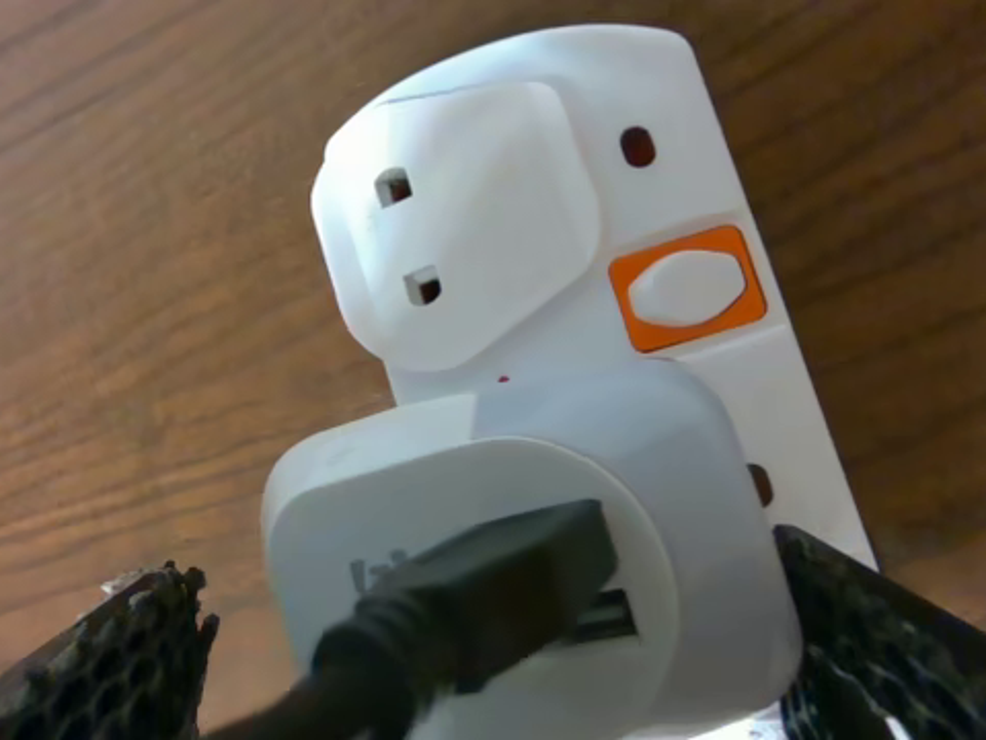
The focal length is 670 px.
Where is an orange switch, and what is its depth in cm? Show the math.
Position in the image: (652, 336)
Edges: (621, 309), (753, 269)
Size in the image = sqrt((753 - 621)^2 + (309 - 269)^2) = 138 px
True size: about 2.1 cm
Depth = focal length * true size / size in the image = 670 * 2.1 / 138 = 10.2 cm
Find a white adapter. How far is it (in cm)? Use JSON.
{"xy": [615, 438], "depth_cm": 7.4}
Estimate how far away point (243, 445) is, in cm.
16.2
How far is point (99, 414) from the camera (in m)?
0.179
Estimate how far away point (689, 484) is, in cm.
7.2
